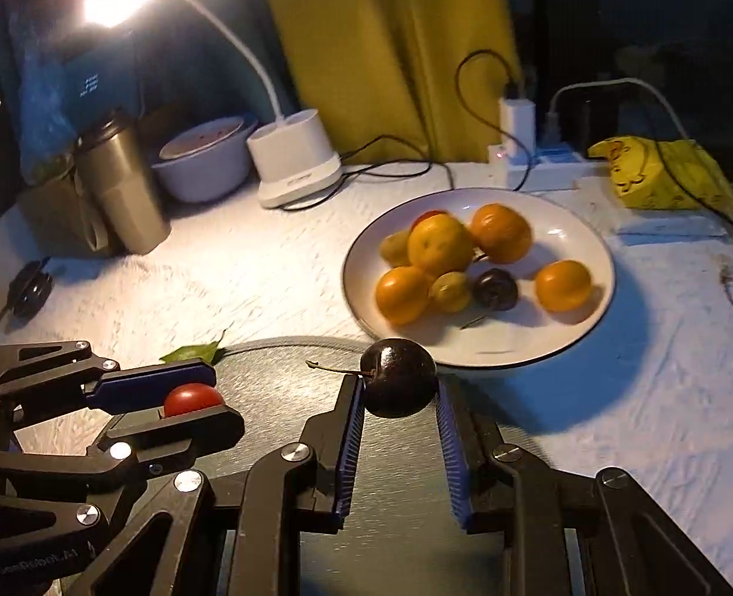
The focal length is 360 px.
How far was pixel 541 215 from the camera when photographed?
0.818 ft

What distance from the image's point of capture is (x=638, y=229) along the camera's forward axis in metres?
0.228

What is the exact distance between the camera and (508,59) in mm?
278

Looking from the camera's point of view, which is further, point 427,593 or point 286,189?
point 286,189

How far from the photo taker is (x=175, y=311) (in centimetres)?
28.8

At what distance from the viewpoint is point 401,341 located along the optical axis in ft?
0.403

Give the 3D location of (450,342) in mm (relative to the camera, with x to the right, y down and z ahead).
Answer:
(48, 26, 205)

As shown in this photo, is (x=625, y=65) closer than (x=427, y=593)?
No

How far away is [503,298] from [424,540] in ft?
0.452

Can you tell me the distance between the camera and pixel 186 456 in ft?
0.331

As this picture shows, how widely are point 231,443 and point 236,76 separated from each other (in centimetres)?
41.1

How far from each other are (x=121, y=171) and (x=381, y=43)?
30.2 cm

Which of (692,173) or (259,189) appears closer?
(692,173)

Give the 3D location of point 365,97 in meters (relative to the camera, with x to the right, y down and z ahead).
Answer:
(-0.005, -0.226, 0.364)

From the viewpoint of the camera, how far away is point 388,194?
36.2 cm

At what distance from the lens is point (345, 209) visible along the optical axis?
0.354m
